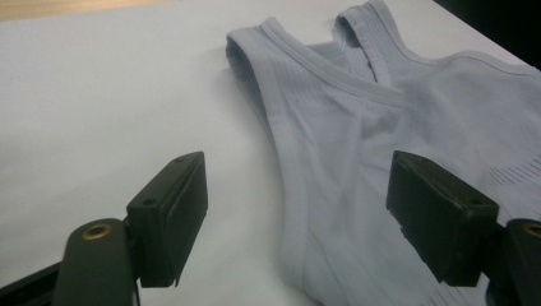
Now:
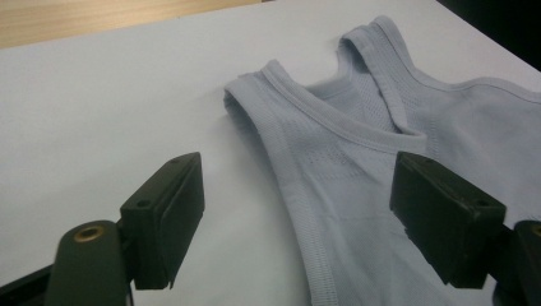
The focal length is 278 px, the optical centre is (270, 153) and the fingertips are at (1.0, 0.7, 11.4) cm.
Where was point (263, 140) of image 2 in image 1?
[255, 74]
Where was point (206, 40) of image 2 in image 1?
[207, 11]
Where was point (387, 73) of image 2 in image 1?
[377, 47]
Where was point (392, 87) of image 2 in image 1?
[380, 59]
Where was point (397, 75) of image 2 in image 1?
[386, 50]
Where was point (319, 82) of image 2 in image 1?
[313, 44]
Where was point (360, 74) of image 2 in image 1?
[352, 48]
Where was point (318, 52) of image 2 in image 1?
[315, 28]
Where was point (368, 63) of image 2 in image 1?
[359, 38]
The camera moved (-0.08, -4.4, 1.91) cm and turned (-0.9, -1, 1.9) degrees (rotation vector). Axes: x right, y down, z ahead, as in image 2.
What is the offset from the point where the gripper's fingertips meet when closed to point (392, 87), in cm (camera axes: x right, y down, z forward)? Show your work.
In image 1: (380, 59)
Lens distortion: small
Without the rotation = (380, 59) rotated by (0.9, 1, -1.9) degrees = (383, 50)
Disparity in y = 50 − 87 = -37 px
Pixels from centre = 50 − 153 = -103 px
Depth = (focal length × move down − pixels from centre × move ahead) / disparity = (278 × (-4.4) − (-103) × 1.91) / (-37) = (-1223.2 − (-196.73)) / (-37) = -1026.47 / (-37) = 27.7 cm
Right of the camera = (x − centre x) × depth / focal length = (392 − 270) × 27.7 / 278 = 12.2 cm
Down from the camera = (y − centre y) × depth / focal length = (87 − 153) × 27.7 / 278 = -6.6 cm
Offset = (right, down, depth) − fingertips = (12.2, -6.6, 27.7) − (1.0, 0.7, 11.4) = (11.2, -7.3, 16.3) cm
Between the fingers? no
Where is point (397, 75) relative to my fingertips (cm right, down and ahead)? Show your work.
In image 1: (386, 50)
Lens distortion: small
Without the rotation = (386, 50) rotated by (0.9, 1, -1.9) degrees = (389, 40)
Disparity in y = 40 − 75 = -35 px
Pixels from centre = 40 − 153 = -113 px
Depth = (focal length × move down − pixels from centre × move ahead) / disparity = (278 × (-4.4) − (-113) × 1.91) / (-35) = (-1223.2 − (-215.83)) / (-35) = -1007.37 / (-35) = 28.8 cm
Right of the camera = (x − centre x) × depth / focal length = (397 − 270) × 28.8 / 278 = 13.2 cm
Down from the camera = (y − centre y) × depth / focal length = (75 − 153) × 28.8 / 278 = -8.1 cm
Offset = (right, down, depth) − fingertips = (13.2, -8.1, 28.8) − (1.0, 0.7, 11.4) = (12.2, -8.8, 17.4) cm
Between the fingers? no
